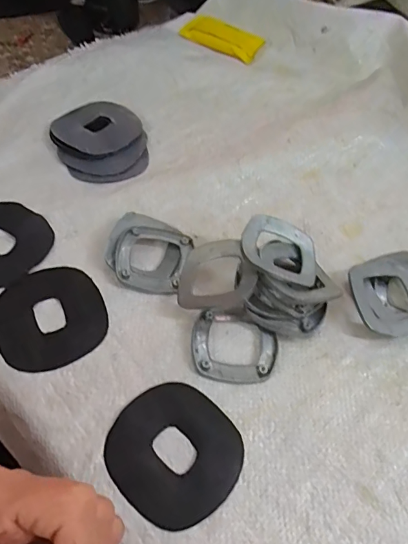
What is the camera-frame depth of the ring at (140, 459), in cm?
27.4
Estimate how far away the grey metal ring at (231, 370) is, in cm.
31.5
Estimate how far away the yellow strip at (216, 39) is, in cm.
53.1
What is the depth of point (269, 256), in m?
0.325
